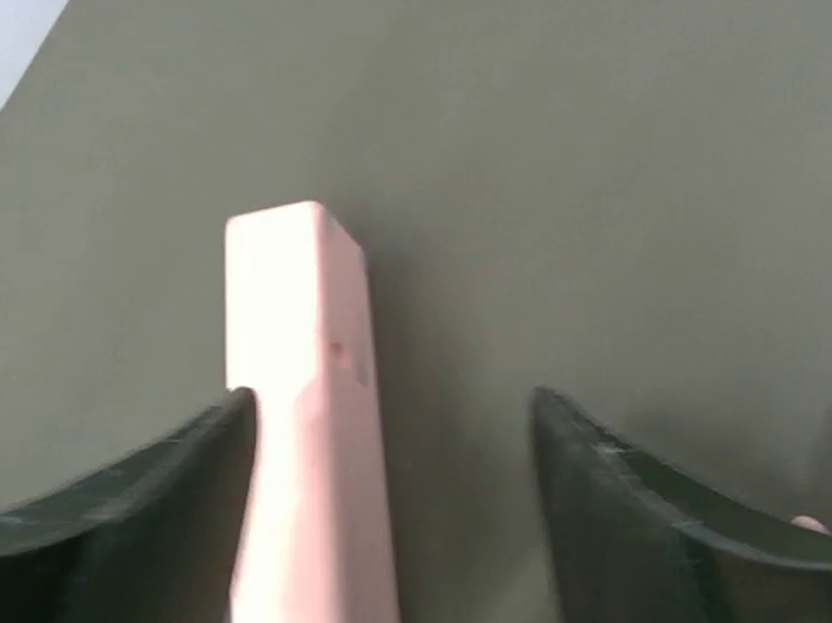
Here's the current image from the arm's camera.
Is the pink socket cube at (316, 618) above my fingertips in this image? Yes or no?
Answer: no
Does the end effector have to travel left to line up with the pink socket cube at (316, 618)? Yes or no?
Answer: yes
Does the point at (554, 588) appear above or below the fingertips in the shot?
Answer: below
